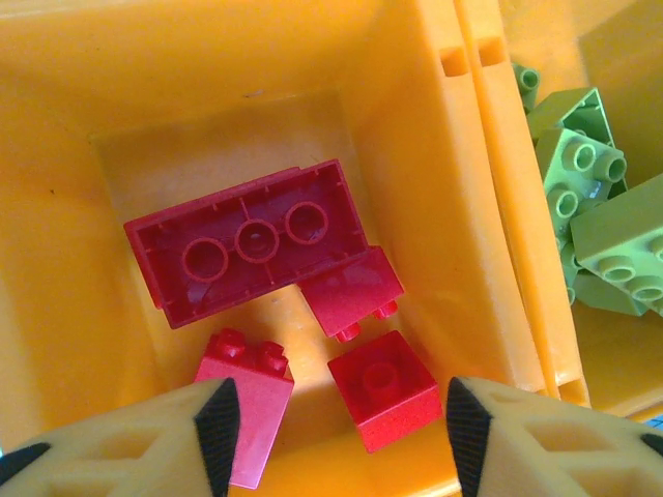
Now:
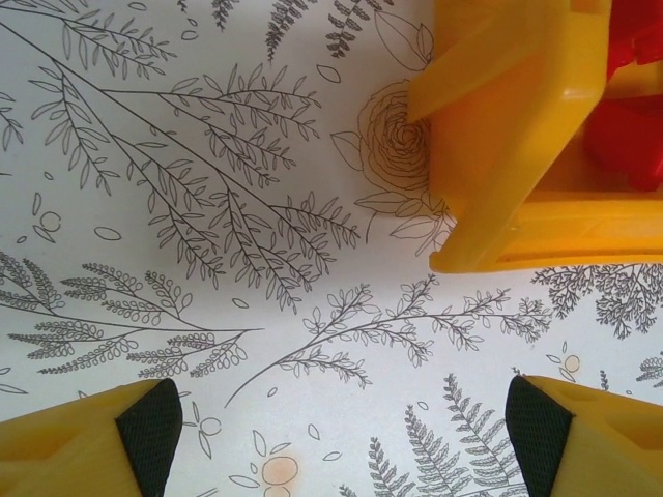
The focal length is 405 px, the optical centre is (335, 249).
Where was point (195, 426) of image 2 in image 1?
out of view
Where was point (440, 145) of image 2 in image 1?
hidden
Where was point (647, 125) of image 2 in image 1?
[353, 410]
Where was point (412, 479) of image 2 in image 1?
out of view
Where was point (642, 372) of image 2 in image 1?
out of view
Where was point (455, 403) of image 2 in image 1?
out of view
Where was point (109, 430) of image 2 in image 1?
on the gripper
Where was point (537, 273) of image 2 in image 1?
out of view
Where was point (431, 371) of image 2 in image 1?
out of view
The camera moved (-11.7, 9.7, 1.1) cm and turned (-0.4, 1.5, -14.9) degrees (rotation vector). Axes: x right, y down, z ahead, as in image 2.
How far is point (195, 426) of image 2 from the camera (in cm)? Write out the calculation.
Same point in image 1: out of view, so can't triangulate
Estimated depth ≈ 13.8 cm
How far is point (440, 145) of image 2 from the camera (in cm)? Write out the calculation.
Same point in image 1: hidden, so can't triangulate
Estimated depth ≈ 13.8 cm
